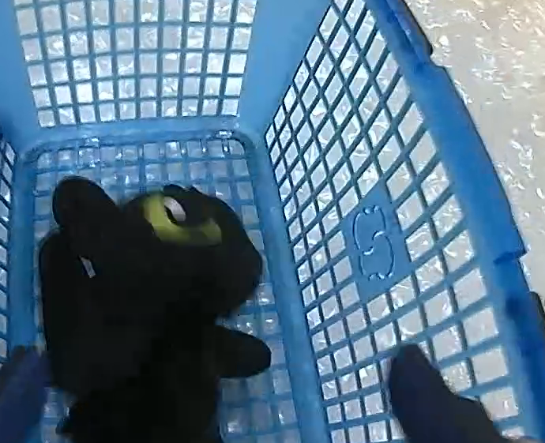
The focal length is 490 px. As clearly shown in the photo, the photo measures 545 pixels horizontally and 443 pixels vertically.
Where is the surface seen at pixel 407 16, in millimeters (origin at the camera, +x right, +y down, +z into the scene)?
(48, -70, 154)

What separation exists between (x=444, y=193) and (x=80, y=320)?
0.409 ft

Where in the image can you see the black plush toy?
(152, 313)

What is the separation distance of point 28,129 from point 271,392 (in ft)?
0.58

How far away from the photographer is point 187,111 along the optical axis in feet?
0.83

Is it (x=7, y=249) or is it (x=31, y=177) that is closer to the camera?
(x=7, y=249)

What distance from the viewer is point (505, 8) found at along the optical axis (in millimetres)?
429

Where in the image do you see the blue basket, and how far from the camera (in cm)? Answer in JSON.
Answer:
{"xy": [379, 249], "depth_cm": 17.3}

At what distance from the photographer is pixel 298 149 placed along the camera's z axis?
22.8 centimetres

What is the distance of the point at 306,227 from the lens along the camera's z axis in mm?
222

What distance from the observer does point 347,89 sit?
187 mm

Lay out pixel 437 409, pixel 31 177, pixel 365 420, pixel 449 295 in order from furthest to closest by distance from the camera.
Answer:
pixel 31 177 > pixel 365 420 > pixel 449 295 > pixel 437 409

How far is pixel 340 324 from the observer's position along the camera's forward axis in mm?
198

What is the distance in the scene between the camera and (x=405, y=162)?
6.20 inches

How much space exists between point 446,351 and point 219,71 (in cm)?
17.1

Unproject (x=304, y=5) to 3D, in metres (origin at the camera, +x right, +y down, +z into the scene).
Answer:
(0.016, -0.094, 0.198)

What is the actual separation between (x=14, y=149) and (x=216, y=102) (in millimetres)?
111

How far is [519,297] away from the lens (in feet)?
0.37

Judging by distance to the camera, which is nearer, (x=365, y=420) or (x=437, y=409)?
(x=437, y=409)
